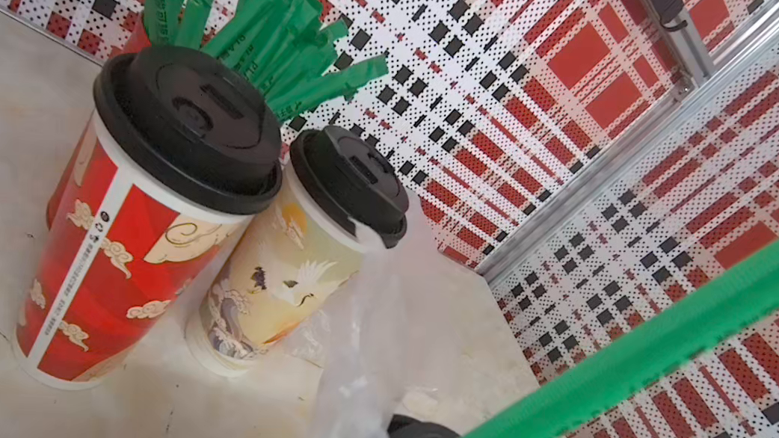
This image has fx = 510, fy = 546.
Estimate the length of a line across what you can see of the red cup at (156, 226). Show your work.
Actual size ≈ 17.6 cm
Opposite edges: (107, 373), (213, 59)
Size in pixels = √((213 - 107)² + (373 - 59)²) = 331 px
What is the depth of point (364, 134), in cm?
73.9
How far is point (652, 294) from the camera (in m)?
0.772
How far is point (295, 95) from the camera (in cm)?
32.0
